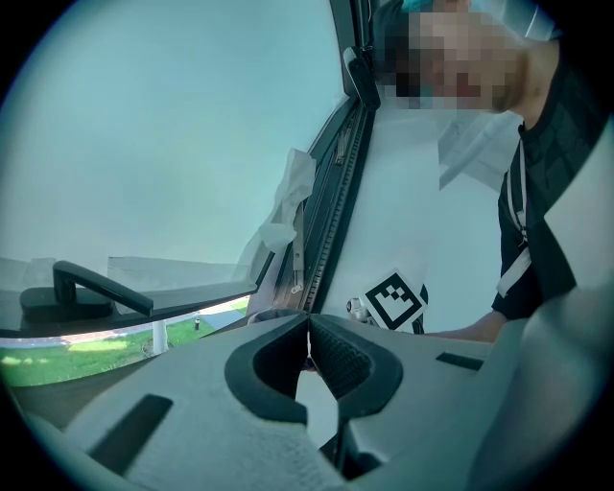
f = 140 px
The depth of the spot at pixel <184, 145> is 5.7 in.
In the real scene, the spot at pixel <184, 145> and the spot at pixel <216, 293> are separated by 11.8 in, point to point.
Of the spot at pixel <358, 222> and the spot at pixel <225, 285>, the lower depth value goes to the spot at pixel <225, 285>.
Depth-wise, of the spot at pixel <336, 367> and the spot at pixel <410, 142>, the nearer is the spot at pixel <336, 367>.
